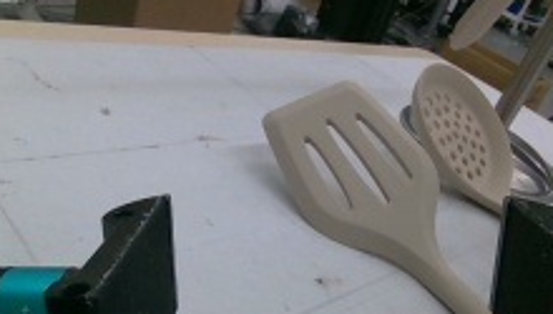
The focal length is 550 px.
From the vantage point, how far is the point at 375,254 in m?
0.274

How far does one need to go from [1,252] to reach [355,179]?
0.558 feet

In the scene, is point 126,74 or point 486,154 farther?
point 486,154

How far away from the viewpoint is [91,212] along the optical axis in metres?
0.230

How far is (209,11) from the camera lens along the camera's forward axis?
6.514 ft

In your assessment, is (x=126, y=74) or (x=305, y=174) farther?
(x=126, y=74)

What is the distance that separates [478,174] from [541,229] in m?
0.316

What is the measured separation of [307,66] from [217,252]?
29.6 centimetres

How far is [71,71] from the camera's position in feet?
1.105

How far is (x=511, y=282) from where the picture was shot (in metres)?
0.099

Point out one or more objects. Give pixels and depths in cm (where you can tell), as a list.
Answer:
- beige perforated skimmer [461,136]: 39.3 cm
- beige slotted spatula [355,162]

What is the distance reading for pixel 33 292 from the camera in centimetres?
7.5

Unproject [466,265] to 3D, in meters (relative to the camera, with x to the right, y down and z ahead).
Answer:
(0.104, 0.059, 0.294)

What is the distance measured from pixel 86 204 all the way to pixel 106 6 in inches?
67.59

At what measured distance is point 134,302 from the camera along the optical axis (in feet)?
0.262

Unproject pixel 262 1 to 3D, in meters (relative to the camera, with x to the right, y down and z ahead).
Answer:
(-0.061, -0.689, 2.515)

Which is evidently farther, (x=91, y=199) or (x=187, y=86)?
(x=187, y=86)

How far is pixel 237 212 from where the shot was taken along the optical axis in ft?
0.872
